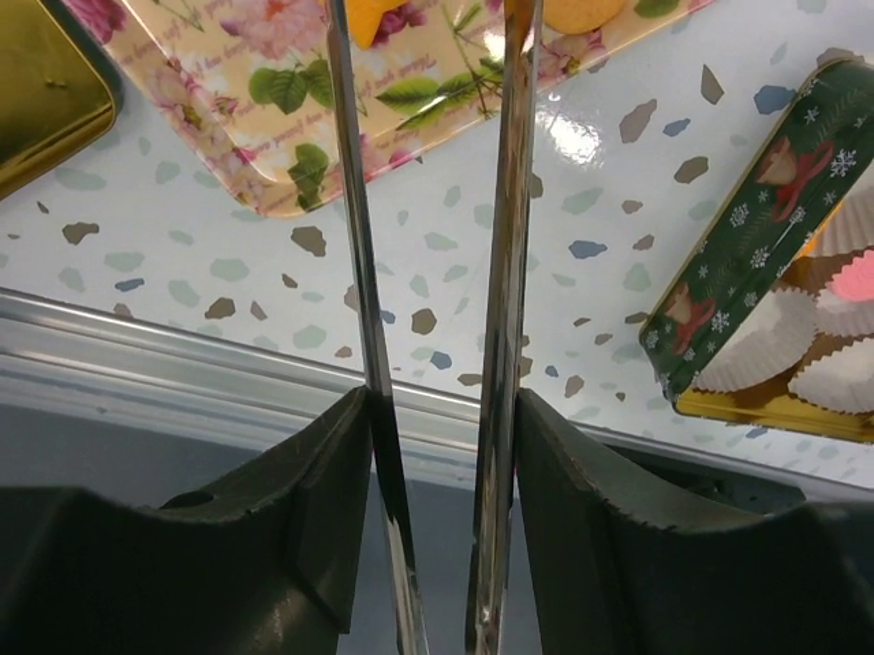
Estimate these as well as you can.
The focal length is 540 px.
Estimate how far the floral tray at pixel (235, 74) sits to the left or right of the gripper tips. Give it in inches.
3.3 to the left
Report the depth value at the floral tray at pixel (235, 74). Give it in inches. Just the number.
8.3
